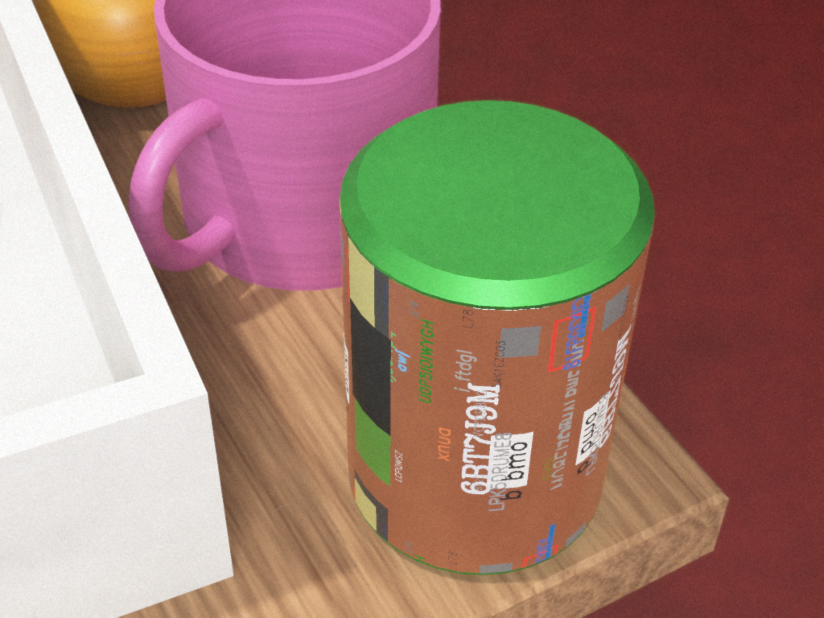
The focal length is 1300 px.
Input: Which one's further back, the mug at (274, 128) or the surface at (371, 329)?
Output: mug at (274, 128)
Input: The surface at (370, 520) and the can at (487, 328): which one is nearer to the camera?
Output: can at (487, 328)
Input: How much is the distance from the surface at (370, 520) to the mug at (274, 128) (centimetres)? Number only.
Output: 12.0
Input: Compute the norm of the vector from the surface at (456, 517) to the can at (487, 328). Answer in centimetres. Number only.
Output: 7.0
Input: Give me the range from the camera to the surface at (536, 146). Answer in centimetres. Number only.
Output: 31.5
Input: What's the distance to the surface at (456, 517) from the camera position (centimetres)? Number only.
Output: 33.6
